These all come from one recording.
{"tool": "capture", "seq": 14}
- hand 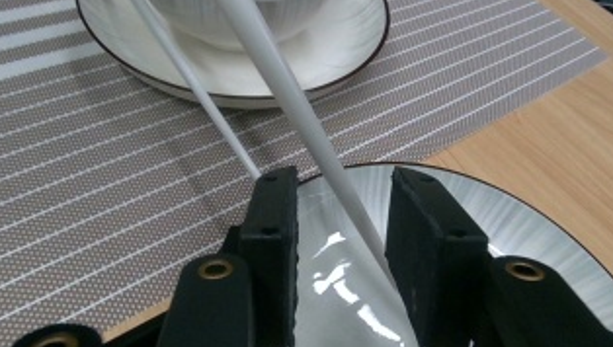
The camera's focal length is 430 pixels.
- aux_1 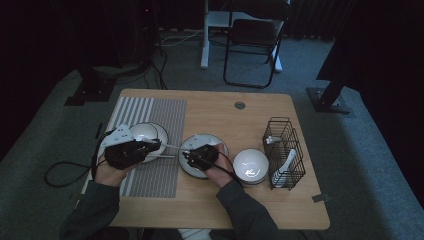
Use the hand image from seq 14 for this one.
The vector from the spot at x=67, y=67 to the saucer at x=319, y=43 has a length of 148 mm.
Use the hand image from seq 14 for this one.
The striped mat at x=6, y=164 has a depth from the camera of 197 mm.
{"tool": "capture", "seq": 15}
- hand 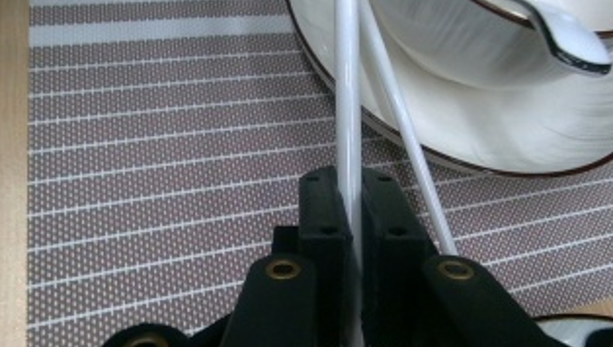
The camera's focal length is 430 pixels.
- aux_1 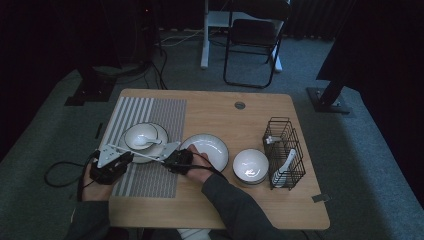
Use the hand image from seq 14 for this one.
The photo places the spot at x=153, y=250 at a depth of 186 mm.
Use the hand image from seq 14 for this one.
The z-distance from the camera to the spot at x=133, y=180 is 203 mm.
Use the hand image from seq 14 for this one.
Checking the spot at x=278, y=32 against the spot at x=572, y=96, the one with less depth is the spot at x=278, y=32.
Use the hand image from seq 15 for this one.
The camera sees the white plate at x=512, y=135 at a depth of 196 mm.
